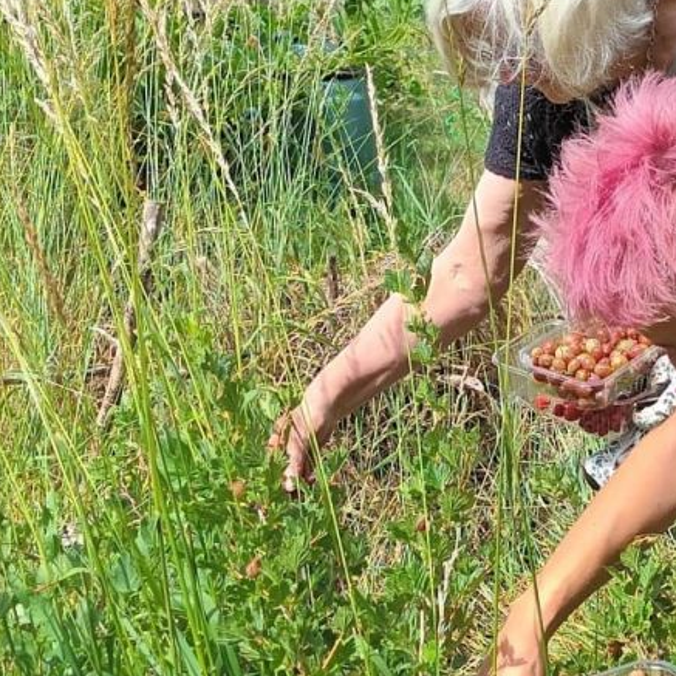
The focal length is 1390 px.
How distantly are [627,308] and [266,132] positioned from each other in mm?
2419

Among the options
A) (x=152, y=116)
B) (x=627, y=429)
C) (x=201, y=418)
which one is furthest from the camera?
(x=152, y=116)

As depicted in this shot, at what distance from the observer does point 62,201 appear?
127 inches

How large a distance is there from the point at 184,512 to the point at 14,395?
1.02 metres

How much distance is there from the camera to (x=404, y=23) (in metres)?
4.68

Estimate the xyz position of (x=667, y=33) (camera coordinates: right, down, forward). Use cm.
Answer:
(51, -47, 214)

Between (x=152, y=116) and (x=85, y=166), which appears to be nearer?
(x=85, y=166)

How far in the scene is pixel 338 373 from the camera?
2.10 meters

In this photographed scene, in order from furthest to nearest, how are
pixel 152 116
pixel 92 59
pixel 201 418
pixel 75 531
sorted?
pixel 152 116 > pixel 92 59 > pixel 75 531 > pixel 201 418

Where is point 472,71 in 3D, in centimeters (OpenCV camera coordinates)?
(21, -41, 214)

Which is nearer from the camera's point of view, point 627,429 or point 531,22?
point 531,22

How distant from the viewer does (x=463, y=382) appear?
9.16 feet

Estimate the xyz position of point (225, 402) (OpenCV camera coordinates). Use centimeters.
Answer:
(-13, 7, 157)

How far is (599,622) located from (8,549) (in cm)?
78

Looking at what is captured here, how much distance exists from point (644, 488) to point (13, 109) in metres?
2.21

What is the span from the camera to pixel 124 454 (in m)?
2.00

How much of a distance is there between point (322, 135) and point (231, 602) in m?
2.02

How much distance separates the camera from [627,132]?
1.42m

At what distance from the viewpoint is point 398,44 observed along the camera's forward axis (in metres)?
4.51

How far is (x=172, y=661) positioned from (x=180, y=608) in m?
0.16

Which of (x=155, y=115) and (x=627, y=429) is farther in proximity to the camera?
(x=155, y=115)

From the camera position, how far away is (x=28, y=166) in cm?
332

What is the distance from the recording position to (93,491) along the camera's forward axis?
5.74 ft
